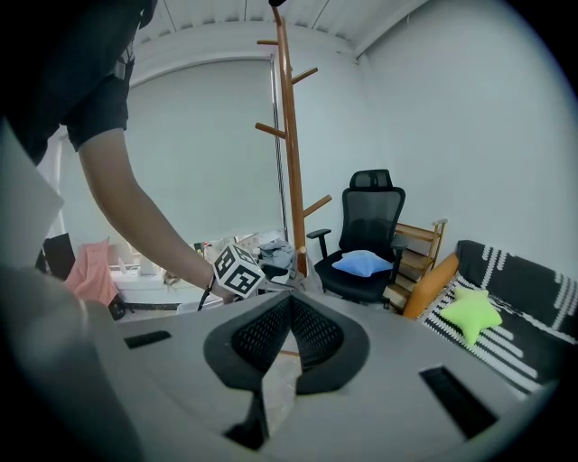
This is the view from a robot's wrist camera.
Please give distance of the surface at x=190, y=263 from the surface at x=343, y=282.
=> It's about 88.4 cm.
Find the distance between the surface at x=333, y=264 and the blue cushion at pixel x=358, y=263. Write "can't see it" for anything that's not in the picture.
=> That's roughly 16.7 cm.
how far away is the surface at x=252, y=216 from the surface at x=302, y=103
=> It comes to 119.5 cm.
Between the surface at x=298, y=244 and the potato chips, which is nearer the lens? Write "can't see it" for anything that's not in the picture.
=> can't see it
